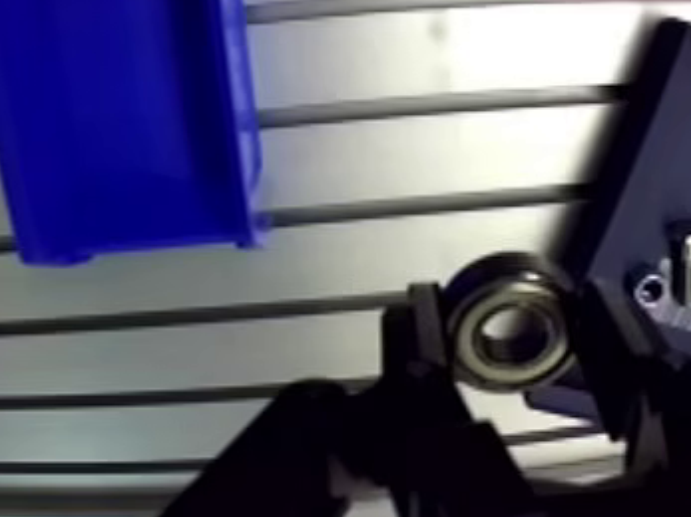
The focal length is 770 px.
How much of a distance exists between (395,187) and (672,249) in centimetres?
14.9

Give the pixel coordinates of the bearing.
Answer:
(504,323)

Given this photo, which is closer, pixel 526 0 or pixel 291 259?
pixel 526 0

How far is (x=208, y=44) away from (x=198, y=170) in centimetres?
6.1

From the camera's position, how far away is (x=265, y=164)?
14.23 inches

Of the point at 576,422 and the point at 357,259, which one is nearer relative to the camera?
the point at 357,259

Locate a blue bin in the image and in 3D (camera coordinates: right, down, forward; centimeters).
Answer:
[106,52], at (-11.2, -9.5, 33.6)

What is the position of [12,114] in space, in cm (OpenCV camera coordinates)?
(-13.4, -5.7, 28.3)

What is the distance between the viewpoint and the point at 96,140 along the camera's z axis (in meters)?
0.353

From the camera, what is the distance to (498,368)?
0.176m

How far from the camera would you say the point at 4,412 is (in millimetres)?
422

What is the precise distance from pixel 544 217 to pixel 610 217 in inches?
1.56

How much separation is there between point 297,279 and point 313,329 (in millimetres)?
30

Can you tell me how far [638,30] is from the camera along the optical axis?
0.336 meters

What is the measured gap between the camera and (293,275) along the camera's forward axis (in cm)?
38.6

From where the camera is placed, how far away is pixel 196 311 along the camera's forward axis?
40.2cm

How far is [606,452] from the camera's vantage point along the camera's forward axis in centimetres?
43.8

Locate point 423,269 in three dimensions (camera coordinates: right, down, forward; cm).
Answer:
(3.9, 0.6, 38.5)

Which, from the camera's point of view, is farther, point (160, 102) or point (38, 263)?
point (160, 102)
